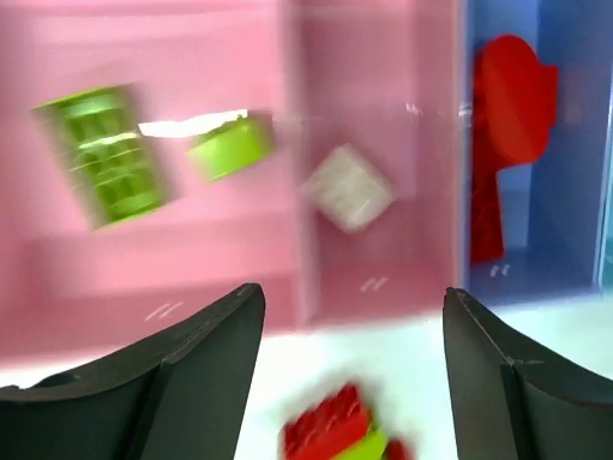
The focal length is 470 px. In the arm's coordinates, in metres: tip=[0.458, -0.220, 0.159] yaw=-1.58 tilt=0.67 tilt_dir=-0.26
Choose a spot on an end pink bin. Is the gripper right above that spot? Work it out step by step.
End pink bin: at (332, 43)
Going straight down, the gripper lands at: (312, 217)
Offset right in the image ≈ 0.013 m
Offset up in the image ≈ 0.098 m
Image right, in the arm's axes = (cos(yaw), sin(yaw)) = (cos(-1.58), sin(-1.58)) = (-0.009, -1.000)
Image up, in the arm's axes = (-sin(yaw), cos(yaw)) = (1.000, -0.009)
Move = offset right × image right + offset up × image up = 0.013 × (-0.009, -1.000) + 0.098 × (1.000, -0.009) = (0.098, -0.014) m
New position = tip + move = (0.458, -0.220) + (0.098, -0.014) = (0.556, -0.234) m
Length of the move = √(0.098² + (-0.014)²) = 0.099 m
Lined up (within 0.02 m)? 0.099 ≥ 0.02, so no
